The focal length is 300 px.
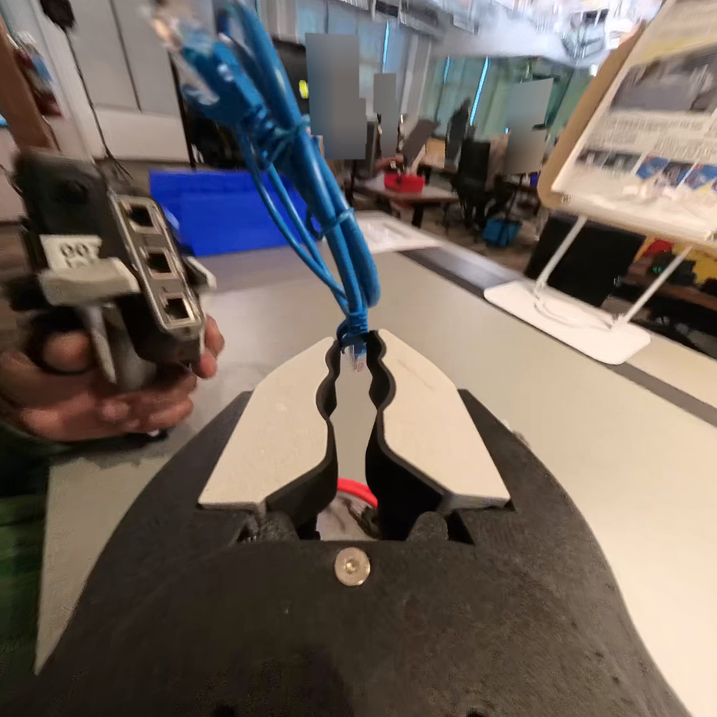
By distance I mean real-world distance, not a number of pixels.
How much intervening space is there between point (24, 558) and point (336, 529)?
192 millimetres

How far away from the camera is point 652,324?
1878 mm

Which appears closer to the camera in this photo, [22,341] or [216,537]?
[216,537]

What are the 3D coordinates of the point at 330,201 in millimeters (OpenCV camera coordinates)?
(-9, -52, 100)

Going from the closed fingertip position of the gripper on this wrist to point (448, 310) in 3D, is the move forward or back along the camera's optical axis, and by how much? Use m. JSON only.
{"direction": "forward", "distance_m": 0.339}

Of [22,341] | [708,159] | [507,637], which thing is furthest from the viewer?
[708,159]

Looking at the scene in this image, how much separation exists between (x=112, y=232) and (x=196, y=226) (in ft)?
1.36

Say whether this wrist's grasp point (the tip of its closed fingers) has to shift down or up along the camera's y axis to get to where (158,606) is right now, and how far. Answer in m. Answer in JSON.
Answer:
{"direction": "down", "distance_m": 0.046}

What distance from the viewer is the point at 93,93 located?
4.43 meters

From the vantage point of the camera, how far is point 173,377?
21.6 cm

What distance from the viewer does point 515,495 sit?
6.5 centimetres

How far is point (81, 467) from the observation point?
0.731 feet

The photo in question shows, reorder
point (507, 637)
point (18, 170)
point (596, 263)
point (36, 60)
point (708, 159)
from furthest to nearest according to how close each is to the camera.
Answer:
1. point (36, 60)
2. point (596, 263)
3. point (708, 159)
4. point (18, 170)
5. point (507, 637)

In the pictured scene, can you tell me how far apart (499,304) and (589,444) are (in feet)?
0.91

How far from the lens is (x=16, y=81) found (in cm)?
176.9

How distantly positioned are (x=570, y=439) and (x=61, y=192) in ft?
1.51

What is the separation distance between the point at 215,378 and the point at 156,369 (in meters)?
0.10

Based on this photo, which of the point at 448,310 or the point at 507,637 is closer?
the point at 507,637

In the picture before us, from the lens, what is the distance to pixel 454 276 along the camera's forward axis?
1.973 ft

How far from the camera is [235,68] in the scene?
7.9 cm

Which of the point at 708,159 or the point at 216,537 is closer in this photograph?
the point at 216,537

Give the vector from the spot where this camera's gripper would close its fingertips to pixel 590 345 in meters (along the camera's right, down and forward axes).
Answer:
(0.340, -0.011, 0.294)

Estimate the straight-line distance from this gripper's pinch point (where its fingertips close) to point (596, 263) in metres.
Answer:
1.45

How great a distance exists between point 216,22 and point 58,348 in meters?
0.16

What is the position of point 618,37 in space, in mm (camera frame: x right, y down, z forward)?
(4085, -5036, 4725)

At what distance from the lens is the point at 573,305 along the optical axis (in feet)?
1.76

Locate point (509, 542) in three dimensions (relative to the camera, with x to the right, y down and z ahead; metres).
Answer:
(0.028, 0.035, 0.057)
